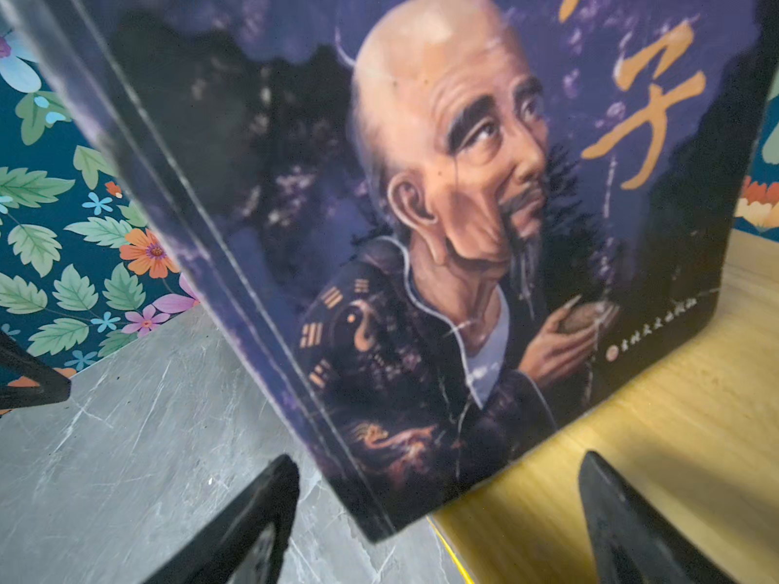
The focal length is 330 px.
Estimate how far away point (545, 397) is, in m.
0.11
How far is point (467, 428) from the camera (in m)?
0.10
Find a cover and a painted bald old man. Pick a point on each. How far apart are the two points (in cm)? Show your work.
Cover: pixel (434, 189), depth ≈ 7.3 cm
Painted bald old man: pixel (434, 354), depth ≈ 8.7 cm
Difference in the image plane ≈ 3.7 cm
Depth difference = 8.7 − 7.3 = 1.4 cm
Total distance = √(difference in the image plane² + depth difference²) = √(3.7² + 1.4²) = 4.0 cm
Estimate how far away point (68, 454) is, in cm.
38.3
